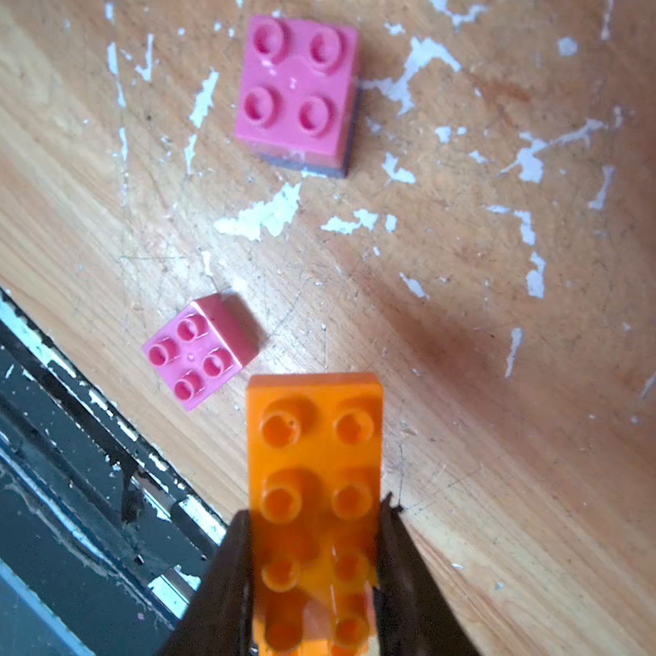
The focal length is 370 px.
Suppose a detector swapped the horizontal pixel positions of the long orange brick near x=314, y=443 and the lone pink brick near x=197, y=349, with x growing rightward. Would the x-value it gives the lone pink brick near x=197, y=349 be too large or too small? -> too large
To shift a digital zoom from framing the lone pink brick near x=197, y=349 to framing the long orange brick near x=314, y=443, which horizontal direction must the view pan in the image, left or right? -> right
